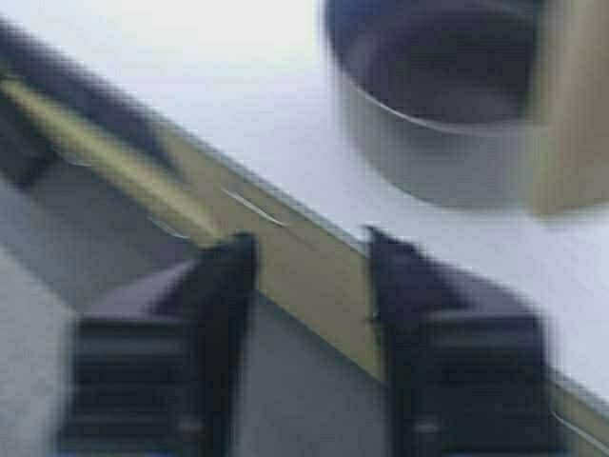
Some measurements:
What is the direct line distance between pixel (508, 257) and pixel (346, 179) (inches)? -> 6.5
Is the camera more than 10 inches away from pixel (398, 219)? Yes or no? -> Yes.
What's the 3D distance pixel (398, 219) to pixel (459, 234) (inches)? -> 2.2
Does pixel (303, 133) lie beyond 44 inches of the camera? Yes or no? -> No.
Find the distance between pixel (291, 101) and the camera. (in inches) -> 25.0
